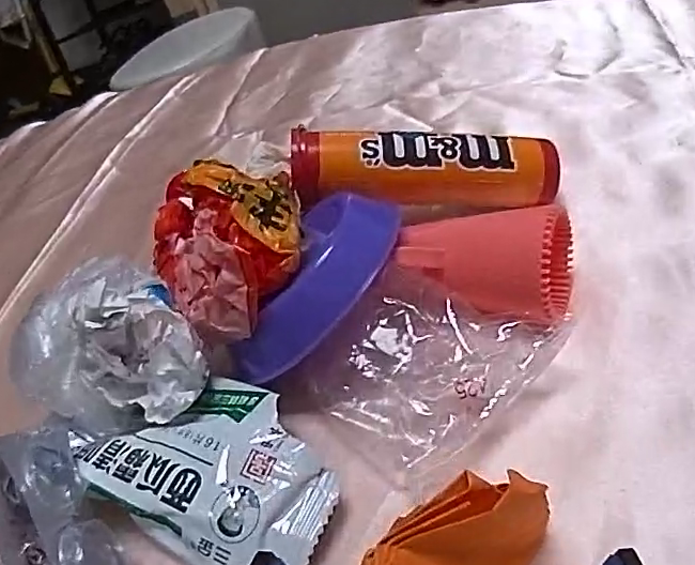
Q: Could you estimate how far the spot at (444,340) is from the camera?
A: Maybe 18.1 cm.
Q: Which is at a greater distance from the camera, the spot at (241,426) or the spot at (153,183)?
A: I'd go with the spot at (153,183).
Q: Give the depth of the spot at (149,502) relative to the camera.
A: That's 16.9 cm.
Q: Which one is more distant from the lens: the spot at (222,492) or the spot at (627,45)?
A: the spot at (627,45)
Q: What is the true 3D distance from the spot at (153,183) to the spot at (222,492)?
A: About 25.2 cm.
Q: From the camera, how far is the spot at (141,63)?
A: 133.0 cm or so.
